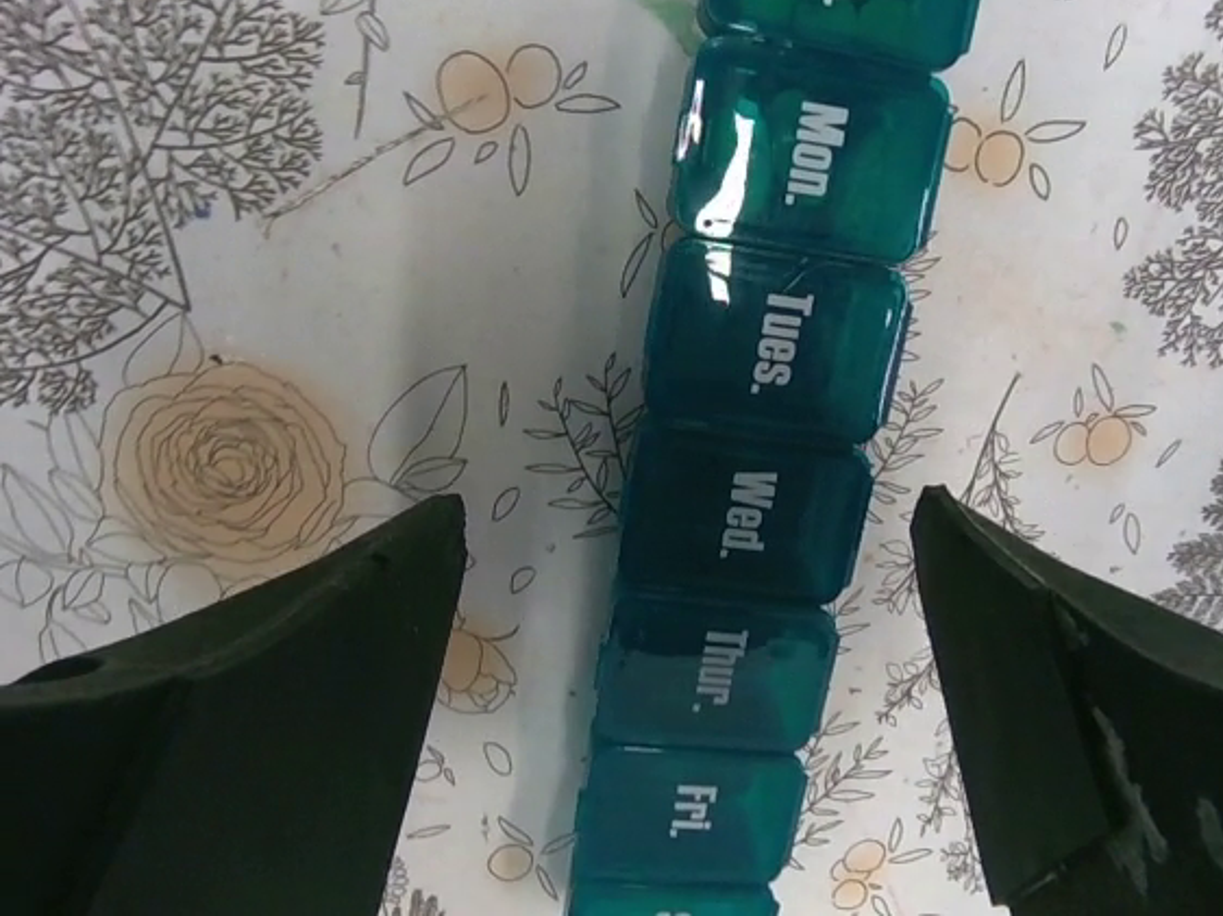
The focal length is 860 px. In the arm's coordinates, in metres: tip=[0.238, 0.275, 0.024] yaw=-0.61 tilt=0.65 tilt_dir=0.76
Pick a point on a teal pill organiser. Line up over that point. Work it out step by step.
Teal pill organiser: pixel (810, 153)
Going straight down, the gripper lands at: (689, 513)
Error right in the image ≈ 0.016 m
Error up in the image ≈ 0.060 m
Image right, in the arm's axes = (cos(yaw), sin(yaw)) = (cos(-0.61), sin(-0.61)) = (0.820, -0.573)
Image up, in the arm's axes = (-sin(yaw), cos(yaw)) = (0.573, 0.820)
Move = error right × image right + error up × image up = 0.016 × (0.820, -0.573) + 0.060 × (0.573, 0.820) = (0.047, 0.040) m
Goal = tip + move = (0.238, 0.275) + (0.047, 0.040) = (0.285, 0.315) m
Length of the move = √(0.047² + 0.040²) = 0.062 m
Lined up to begin with (within 0.02 m)? 0.062 ≥ 0.02, so no
